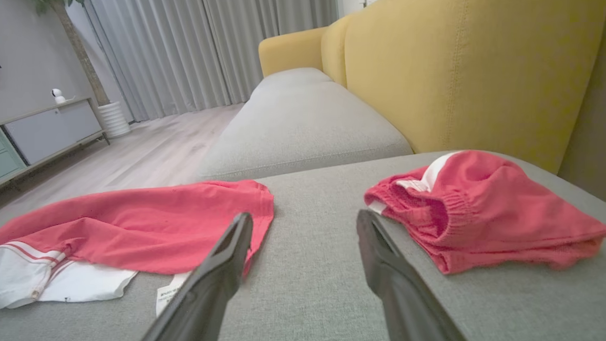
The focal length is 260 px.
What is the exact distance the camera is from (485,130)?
52.6 centimetres

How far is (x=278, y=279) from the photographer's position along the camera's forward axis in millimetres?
225

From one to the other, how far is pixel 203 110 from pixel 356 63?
118.56 inches

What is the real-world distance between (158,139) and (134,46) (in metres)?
1.691

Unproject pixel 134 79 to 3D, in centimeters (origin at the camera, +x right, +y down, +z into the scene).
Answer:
(-228.0, -123.1, 356.4)

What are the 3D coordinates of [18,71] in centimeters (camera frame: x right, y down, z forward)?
(-251.6, -88.3, 222.3)

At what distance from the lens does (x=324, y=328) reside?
180 millimetres

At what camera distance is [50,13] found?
2662 millimetres

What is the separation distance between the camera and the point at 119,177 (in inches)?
68.90

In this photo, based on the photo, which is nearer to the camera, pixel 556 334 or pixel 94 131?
pixel 556 334

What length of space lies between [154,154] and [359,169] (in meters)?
2.107

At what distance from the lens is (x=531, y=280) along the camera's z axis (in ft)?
0.631

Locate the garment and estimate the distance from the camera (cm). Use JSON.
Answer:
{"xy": [137, 225], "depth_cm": 30.6}

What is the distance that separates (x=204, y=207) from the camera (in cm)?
32.0

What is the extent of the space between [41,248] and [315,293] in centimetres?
33.5

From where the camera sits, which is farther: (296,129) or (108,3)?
(108,3)

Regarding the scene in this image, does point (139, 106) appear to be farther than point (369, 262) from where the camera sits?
Yes

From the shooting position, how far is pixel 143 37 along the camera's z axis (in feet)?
11.103
